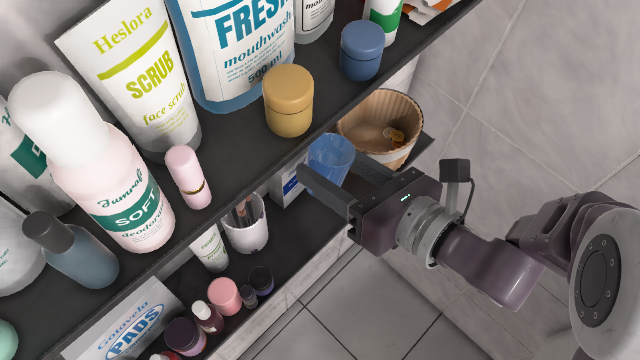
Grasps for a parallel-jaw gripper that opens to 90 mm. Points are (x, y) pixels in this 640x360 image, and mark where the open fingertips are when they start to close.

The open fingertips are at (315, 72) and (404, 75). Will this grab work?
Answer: Yes

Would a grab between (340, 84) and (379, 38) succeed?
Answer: No

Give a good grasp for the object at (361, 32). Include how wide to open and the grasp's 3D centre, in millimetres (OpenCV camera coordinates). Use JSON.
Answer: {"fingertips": [[324, 44], [389, 83]], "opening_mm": 72, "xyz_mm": [33, -105, 412]}

